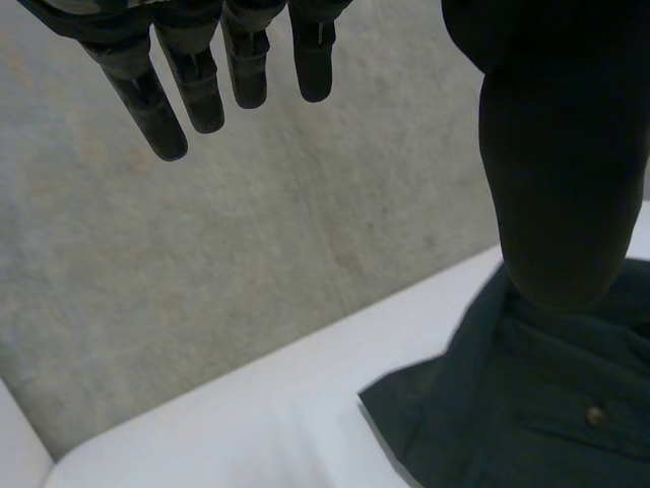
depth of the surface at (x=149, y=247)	65.3 cm
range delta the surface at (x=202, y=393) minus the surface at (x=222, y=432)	12.4 cm
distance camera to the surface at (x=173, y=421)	62.7 cm
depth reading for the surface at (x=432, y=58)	75.6 cm
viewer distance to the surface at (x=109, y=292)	64.3 cm
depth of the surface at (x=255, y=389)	63.7 cm
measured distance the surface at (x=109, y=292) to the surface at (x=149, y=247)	9.6 cm
